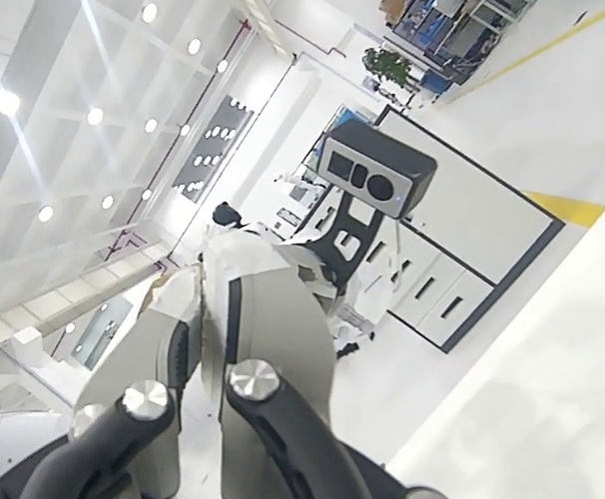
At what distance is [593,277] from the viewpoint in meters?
0.505

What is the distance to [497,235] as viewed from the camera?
2316 mm

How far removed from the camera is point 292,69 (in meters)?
7.441

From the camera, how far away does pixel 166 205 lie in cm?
764.8

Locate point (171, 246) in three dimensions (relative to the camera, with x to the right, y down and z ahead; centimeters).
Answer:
(-213.4, -8.4, 791.4)

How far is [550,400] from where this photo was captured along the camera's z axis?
1.427 feet

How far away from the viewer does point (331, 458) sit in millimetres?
85

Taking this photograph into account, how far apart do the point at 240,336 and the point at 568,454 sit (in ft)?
1.165

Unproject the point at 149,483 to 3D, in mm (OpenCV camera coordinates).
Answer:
(-29, 47, 90)

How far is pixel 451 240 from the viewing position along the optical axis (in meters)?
2.330

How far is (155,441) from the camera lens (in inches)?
3.43

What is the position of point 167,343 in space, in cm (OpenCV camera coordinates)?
(-3.0, 2.1, 10.6)

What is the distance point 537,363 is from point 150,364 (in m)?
0.462

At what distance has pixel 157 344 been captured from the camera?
106 millimetres
